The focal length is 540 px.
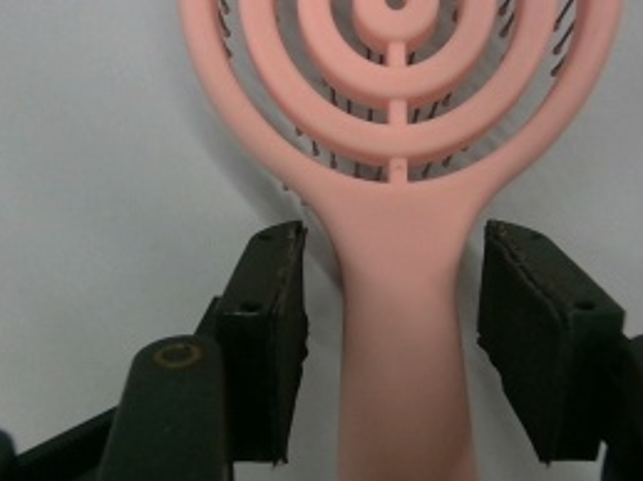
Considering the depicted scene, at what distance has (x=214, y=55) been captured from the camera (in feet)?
0.292

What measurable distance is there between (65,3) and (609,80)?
0.126 metres

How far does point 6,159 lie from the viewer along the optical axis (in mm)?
120

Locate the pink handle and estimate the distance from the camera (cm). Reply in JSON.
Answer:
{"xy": [400, 345], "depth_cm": 8.7}

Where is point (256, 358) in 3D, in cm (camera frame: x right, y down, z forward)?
(-0.8, 1.5, 7.0)

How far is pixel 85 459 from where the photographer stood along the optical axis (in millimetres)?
65

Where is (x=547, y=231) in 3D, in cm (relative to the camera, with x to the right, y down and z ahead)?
(5.0, -0.2, 11.7)

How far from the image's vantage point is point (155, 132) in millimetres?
120

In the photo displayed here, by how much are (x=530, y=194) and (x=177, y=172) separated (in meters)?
0.078

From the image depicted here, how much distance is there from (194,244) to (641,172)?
10.1cm

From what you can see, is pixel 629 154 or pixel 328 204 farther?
pixel 629 154

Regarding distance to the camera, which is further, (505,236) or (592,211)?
(592,211)

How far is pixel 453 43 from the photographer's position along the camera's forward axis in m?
0.088

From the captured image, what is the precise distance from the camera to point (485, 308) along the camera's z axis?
9.2cm

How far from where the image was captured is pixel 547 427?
2.86 inches

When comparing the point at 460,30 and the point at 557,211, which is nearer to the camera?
the point at 460,30

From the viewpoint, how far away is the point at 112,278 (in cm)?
11.6
